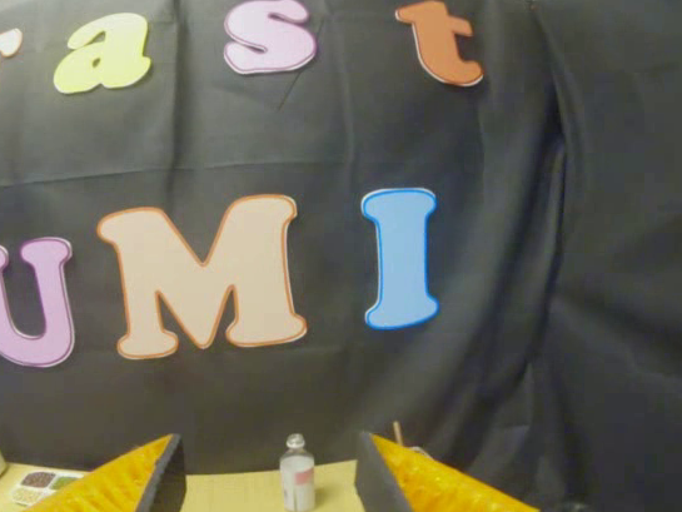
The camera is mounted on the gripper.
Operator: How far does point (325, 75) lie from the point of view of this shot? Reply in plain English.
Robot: From the lens, point (325, 75) is about 0.801 m away.
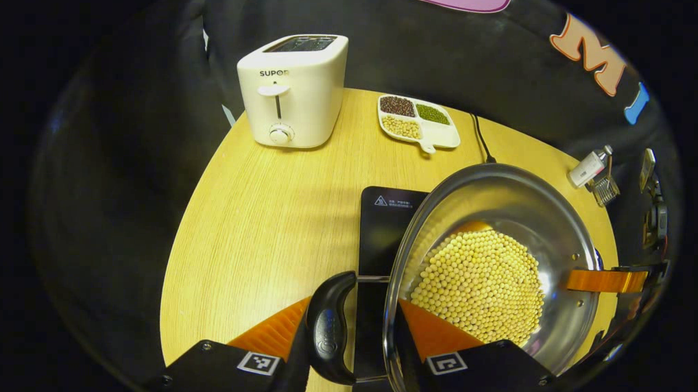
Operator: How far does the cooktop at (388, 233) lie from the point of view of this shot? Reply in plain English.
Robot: From the lens, the cooktop at (388, 233) is about 0.194 m away.
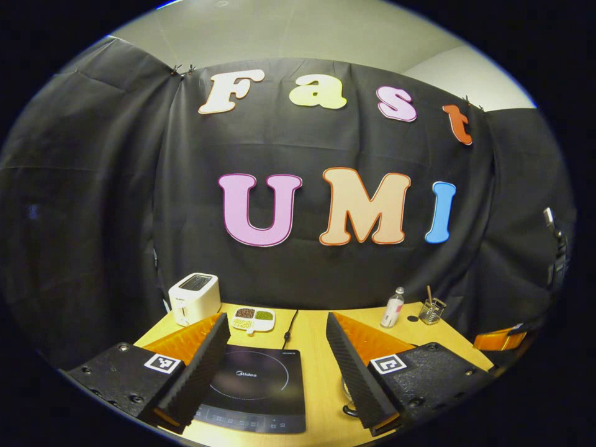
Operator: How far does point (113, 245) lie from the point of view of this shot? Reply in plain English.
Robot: From the lens, point (113, 245) is about 0.500 m away.
